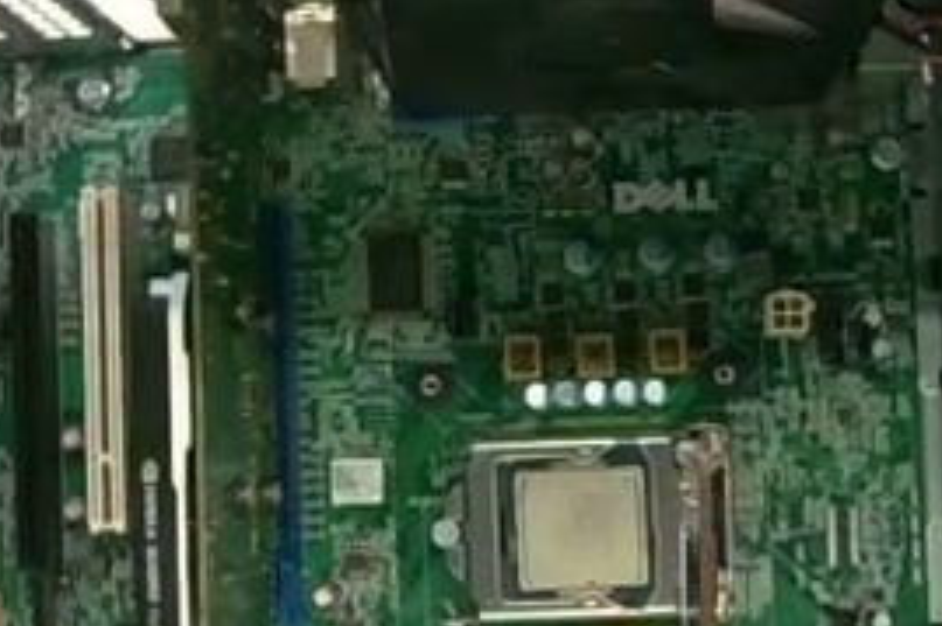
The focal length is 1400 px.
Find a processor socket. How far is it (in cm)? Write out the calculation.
Location: (569, 519)
Endpoints: (574, 438), (574, 620)
Span in pixels = 620 - 438 = 182 px
Real span ≈ 4.5 cm
Distance from the camera = focal length · real span / span in pixels = 1400 · 4.5 / 182 = 34.6 cm
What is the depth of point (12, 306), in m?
0.35
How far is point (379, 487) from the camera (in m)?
0.35
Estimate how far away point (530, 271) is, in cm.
35.4
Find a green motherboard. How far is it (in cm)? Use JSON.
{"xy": [344, 386], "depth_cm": 35.4}
